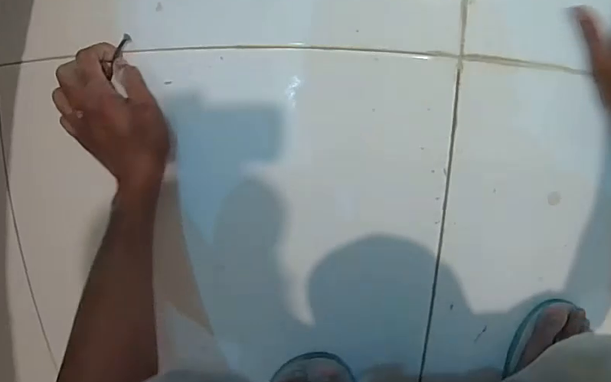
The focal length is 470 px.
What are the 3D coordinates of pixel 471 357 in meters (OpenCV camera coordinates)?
(0.197, 0.202, 0.520)

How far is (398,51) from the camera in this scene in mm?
414

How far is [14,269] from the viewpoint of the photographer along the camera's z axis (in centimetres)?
52.3

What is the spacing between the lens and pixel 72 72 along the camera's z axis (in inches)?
15.76

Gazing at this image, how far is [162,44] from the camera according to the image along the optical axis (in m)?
0.42

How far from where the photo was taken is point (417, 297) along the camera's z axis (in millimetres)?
495

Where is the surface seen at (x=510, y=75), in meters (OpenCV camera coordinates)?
(0.194, -0.113, 0.413)

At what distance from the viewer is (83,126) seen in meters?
0.41

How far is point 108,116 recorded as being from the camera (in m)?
0.39

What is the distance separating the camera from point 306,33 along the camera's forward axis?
16.37 inches

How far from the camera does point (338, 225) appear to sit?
0.47 metres

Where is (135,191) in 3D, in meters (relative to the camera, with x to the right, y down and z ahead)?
(-0.151, -0.001, 0.398)
